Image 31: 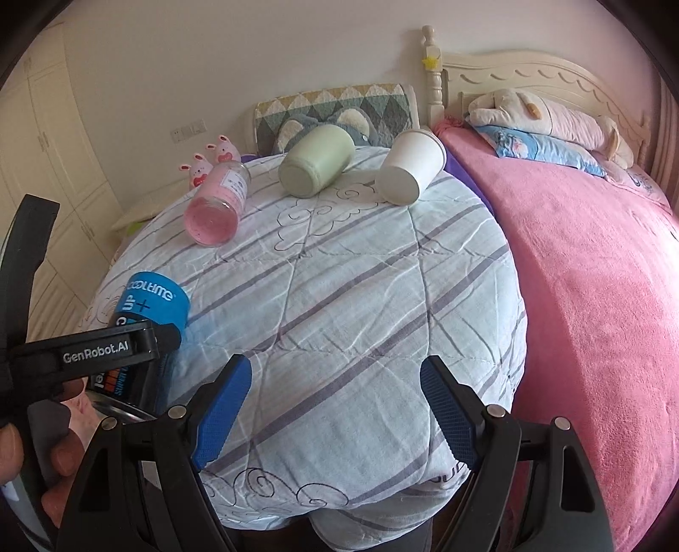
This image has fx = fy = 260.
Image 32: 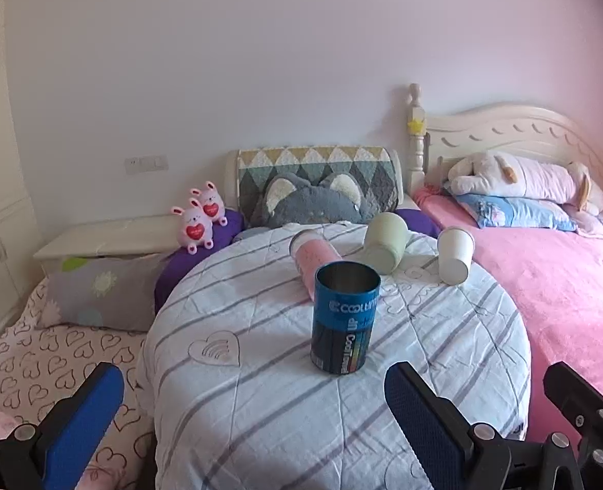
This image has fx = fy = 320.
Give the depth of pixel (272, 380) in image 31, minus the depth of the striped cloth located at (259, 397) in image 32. -13.4 cm.
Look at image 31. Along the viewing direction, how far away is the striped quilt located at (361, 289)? ~20.0 cm.
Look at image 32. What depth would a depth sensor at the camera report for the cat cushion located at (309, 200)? ~115.8 cm.
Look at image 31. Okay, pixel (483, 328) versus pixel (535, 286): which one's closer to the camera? Pixel (483, 328).
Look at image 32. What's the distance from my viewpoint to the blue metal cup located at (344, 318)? ~29.2 cm.
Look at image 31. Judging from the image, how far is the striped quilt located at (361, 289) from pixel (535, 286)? ~40.7 cm.
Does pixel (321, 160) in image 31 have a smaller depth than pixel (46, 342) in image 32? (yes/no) Yes.
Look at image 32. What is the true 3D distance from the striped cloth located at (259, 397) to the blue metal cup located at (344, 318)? ~12.0 cm.
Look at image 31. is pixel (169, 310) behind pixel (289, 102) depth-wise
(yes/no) No.
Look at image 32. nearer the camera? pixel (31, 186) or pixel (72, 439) Pixel (72, 439).
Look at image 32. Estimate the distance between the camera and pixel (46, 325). ~97.8 cm.
